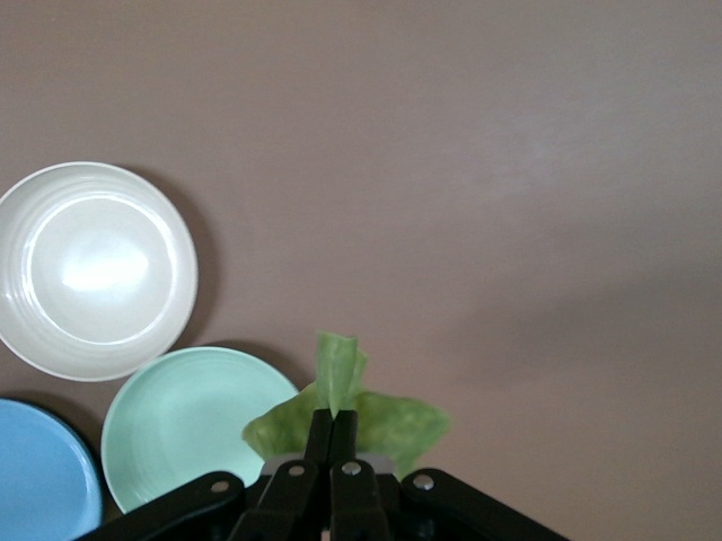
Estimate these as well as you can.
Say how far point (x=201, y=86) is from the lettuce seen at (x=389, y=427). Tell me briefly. It's about 359 millimeters.
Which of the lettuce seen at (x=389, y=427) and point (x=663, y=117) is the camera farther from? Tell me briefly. Point (x=663, y=117), it's more distant.
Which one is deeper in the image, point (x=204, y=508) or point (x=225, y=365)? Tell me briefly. Point (x=225, y=365) is the more distant one.
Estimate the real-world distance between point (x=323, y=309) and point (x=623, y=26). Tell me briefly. Around 374 millimeters.
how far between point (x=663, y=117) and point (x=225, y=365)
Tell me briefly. Close to 461 millimeters.
